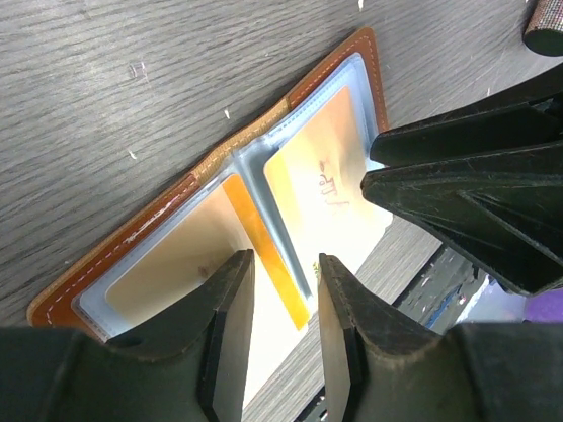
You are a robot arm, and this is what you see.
Checking the spot at [155, 93] against the spot at [510, 257], the one with less depth is the spot at [155, 93].
The spot at [31, 51] is at a depth of 9.5 cm.
In the comparison between the spot at [0, 128] and the spot at [507, 253], the closer to the camera is the spot at [0, 128].
